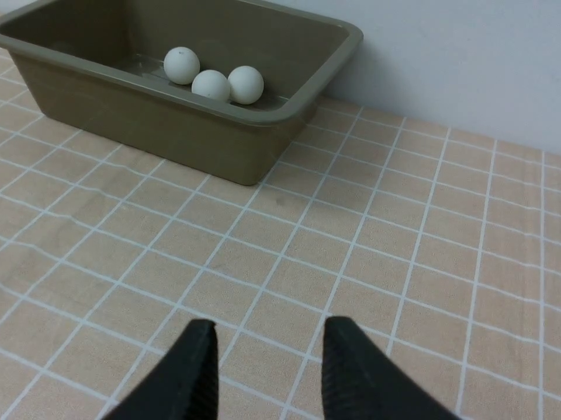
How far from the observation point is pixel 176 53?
1.922ft

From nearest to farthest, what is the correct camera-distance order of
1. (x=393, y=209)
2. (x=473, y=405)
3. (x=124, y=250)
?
(x=473, y=405)
(x=124, y=250)
(x=393, y=209)

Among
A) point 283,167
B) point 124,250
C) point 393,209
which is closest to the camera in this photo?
point 124,250

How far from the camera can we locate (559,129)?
0.56 m

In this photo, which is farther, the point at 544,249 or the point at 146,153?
the point at 146,153

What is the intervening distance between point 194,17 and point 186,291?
355 millimetres

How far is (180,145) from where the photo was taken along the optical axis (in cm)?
47.4

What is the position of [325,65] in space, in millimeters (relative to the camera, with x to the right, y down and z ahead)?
(40, -129, 477)

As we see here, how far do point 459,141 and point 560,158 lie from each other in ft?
0.34

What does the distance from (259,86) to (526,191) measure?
0.29m

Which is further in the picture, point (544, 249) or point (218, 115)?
point (544, 249)

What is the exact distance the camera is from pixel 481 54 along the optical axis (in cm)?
54.5

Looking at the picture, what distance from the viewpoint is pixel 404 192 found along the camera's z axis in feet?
1.64

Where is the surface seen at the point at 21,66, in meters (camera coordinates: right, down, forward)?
(-0.238, -0.133, 0.482)

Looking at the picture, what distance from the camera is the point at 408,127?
1.951ft

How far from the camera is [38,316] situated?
35.0 cm

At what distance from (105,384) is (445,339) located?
227 millimetres

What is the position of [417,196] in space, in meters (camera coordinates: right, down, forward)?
(0.126, -0.013, 0.496)

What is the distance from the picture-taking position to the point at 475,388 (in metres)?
0.34

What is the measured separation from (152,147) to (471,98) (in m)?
0.34

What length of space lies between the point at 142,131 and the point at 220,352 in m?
0.23

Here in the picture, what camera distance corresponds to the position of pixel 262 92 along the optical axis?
23.18 inches
